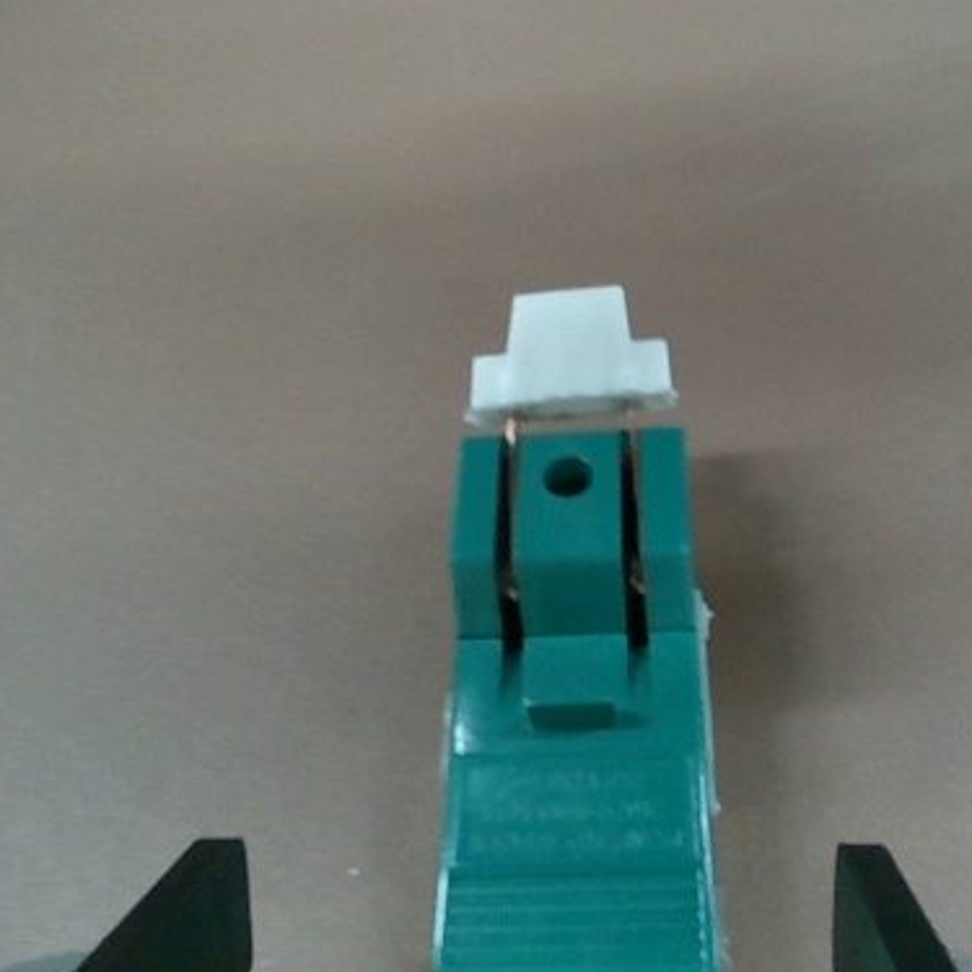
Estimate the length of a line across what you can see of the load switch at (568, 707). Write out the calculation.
Physical span ≈ 4.5 cm
Edge pixels: (447, 707), (711, 707)
Span in pixels = 711 - 447 = 264 px
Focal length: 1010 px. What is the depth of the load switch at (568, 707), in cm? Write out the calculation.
Distance = focal length × physical span / span in pixels = 1010 × 4.5 / 264 = 17.2 cm
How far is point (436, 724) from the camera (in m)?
0.20
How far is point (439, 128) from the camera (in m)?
0.31
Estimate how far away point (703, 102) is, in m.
0.31
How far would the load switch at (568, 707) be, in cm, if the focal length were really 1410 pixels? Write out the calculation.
Distance = focal length × physical span / span in pixels = 1410 × 4.5 / 264 = 24.0 cm
